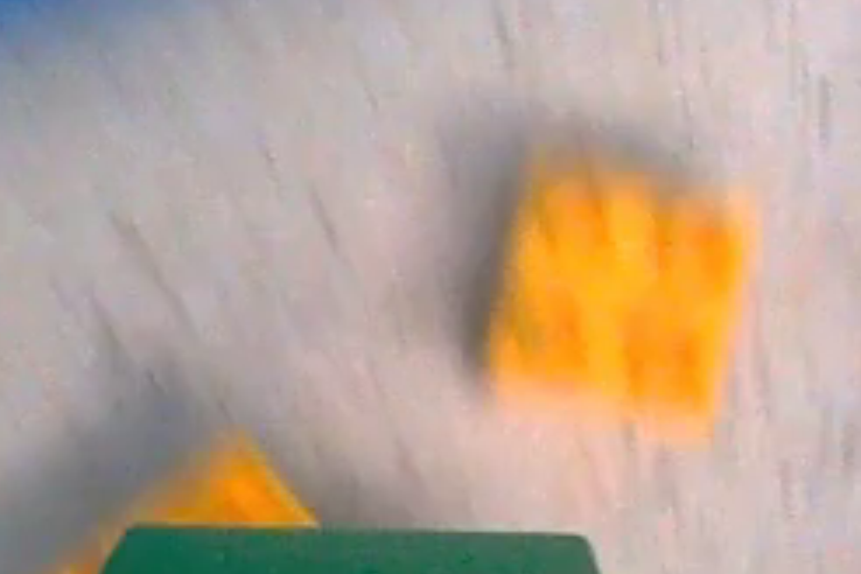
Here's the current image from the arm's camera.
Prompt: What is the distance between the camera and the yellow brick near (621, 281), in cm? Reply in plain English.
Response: I'd estimate 18.5 centimetres.

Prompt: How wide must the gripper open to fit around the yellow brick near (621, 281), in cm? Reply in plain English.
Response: Probably around 3.2 centimetres.

